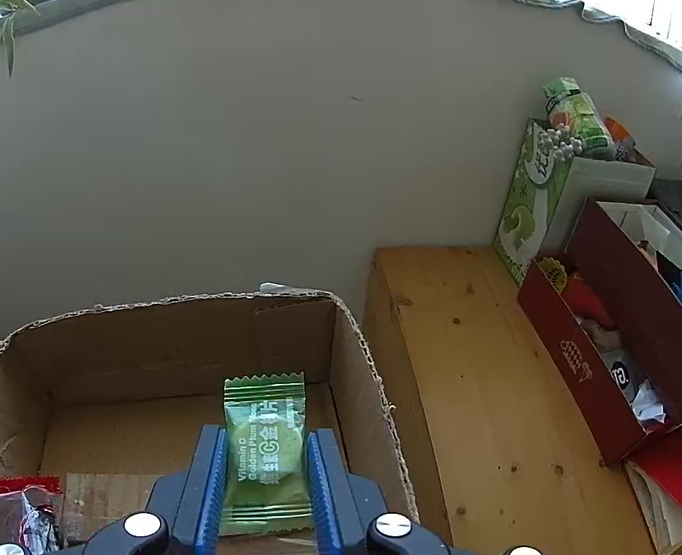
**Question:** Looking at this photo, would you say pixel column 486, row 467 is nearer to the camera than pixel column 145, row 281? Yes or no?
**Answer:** yes

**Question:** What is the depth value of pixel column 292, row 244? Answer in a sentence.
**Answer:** Pixel column 292, row 244 sits about 0.697 metres away.

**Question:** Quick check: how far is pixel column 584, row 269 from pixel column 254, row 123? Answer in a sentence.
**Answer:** I'd say 0.497 metres.

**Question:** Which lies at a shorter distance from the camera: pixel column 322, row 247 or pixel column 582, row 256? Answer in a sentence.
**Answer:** It's pixel column 582, row 256.

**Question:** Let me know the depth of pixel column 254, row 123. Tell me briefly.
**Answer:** Roughly 0.552 metres.

